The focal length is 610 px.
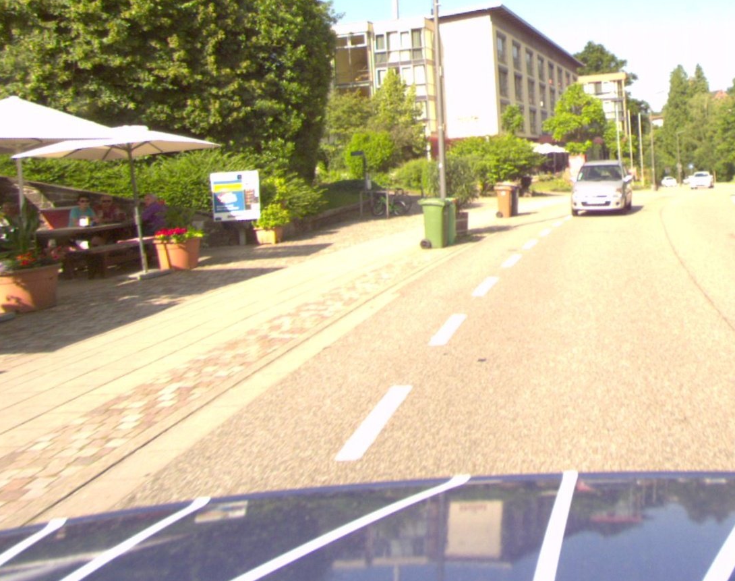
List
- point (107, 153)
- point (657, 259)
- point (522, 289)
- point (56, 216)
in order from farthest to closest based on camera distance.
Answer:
point (56, 216), point (107, 153), point (657, 259), point (522, 289)

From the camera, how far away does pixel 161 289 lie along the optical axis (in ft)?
35.8

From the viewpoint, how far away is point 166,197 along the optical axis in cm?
1531

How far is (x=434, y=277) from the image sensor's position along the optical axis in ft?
30.9

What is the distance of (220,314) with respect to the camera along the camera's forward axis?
8.53 m

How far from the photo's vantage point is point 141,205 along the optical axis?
13053 mm

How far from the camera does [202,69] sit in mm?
15809

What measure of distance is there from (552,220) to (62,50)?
11948mm

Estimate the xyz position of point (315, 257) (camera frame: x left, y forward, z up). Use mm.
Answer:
(874, 12898, 661)

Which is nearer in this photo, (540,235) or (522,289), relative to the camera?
(522,289)

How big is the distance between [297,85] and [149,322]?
33.7ft

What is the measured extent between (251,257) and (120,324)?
17.4 feet

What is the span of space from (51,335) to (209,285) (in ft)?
8.91

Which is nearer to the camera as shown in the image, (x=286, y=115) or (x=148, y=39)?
(x=148, y=39)

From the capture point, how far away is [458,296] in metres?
7.93

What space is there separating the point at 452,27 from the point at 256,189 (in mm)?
39798

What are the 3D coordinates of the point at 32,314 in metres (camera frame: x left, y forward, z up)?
(3.70, 9.14, -0.16)

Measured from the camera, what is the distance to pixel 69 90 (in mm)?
17163

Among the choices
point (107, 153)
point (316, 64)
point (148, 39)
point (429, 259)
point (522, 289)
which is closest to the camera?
point (522, 289)

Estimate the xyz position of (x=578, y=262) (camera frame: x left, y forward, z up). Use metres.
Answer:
(-3.35, 9.56, 0.34)

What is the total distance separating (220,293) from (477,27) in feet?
144

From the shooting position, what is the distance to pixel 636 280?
781 centimetres

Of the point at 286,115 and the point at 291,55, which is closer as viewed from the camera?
the point at 291,55
